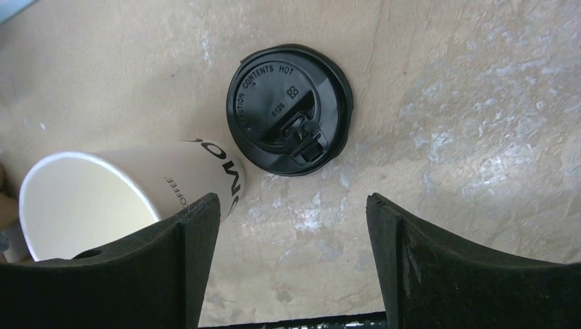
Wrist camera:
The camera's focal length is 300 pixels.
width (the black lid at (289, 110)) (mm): 87
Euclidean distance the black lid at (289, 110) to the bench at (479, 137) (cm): 12
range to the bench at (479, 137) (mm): 185
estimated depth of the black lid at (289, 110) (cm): 20
